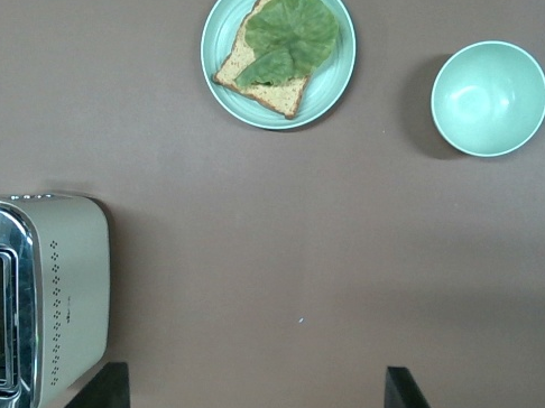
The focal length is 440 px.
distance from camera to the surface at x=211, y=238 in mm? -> Around 610mm
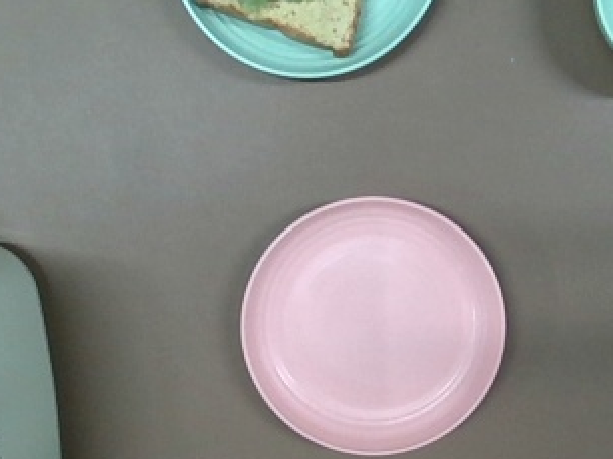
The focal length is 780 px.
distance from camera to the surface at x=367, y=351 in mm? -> Around 607mm
